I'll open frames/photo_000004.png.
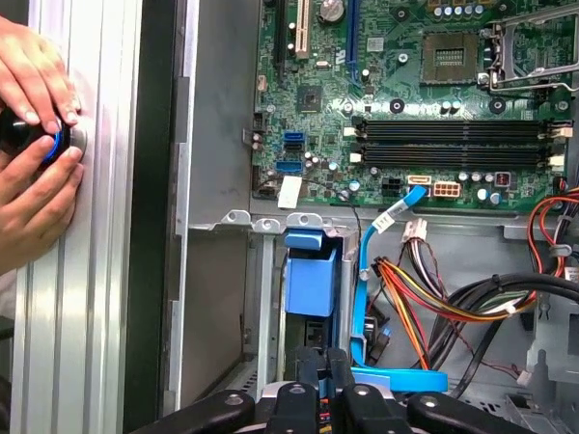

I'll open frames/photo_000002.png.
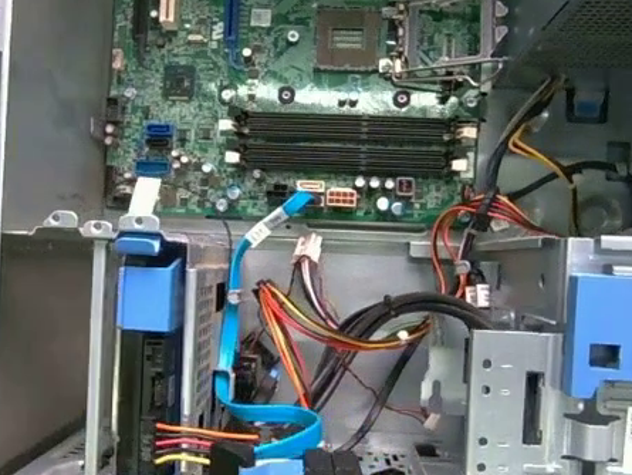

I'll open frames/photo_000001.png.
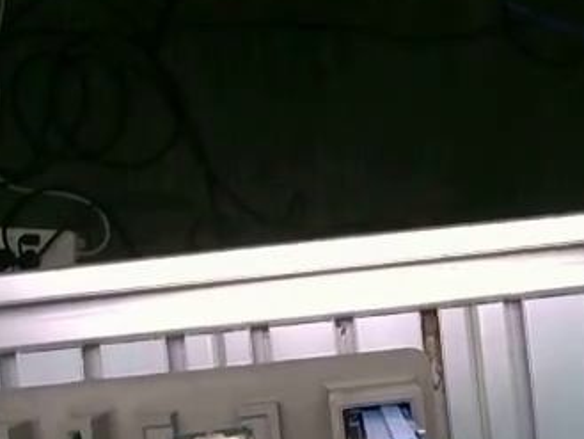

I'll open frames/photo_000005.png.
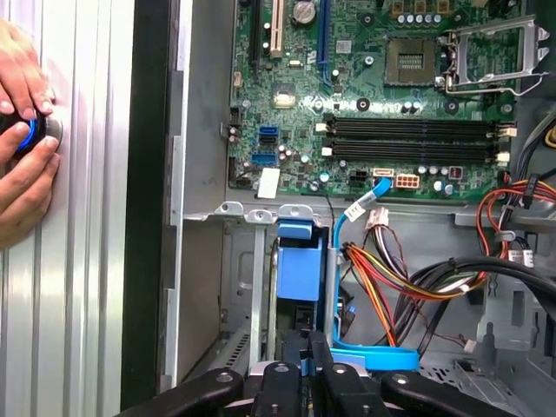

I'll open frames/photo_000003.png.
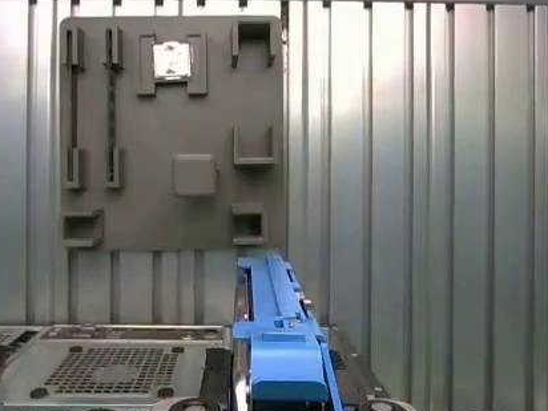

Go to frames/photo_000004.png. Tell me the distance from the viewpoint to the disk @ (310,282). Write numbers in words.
Seven inches.
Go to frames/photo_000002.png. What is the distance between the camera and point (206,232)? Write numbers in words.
Fifteen inches.
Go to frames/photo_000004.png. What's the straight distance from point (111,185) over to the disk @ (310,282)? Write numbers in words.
Eleven inches.
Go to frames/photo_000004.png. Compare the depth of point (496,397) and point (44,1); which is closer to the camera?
Point (496,397).
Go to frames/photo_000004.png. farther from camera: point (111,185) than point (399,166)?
Yes.
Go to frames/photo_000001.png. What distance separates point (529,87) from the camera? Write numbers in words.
Forty-six inches.
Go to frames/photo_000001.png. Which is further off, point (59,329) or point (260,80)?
Point (260,80).
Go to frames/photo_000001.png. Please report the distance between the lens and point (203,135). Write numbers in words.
Forty-seven inches.
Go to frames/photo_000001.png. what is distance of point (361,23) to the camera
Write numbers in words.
Forty-seven inches.
